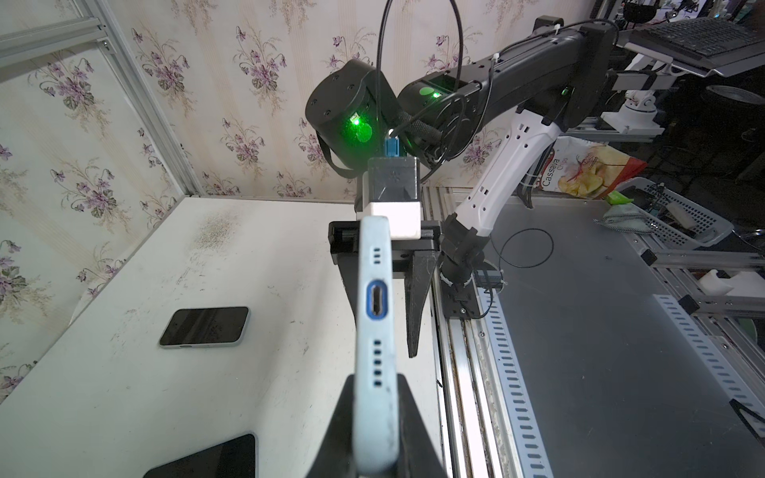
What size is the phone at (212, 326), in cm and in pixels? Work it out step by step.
Physical size ≈ 14.8 cm
Edges: (165, 329), (245, 325)
Apparent size = √((245 − 165)² + (329 − 325)²) = 80 px
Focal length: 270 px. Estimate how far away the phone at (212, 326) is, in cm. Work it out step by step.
Distance = focal length × physical size ÷ apparent size = 270 × 14.8 ÷ 80 = 50.0 cm
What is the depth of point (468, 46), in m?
0.60
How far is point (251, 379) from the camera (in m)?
0.46
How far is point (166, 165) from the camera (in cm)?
77.8
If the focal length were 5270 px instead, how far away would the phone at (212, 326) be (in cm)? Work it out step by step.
Distance = focal length × physical size ÷ apparent size = 5270 × 14.8 ÷ 80 = 975.0 cm
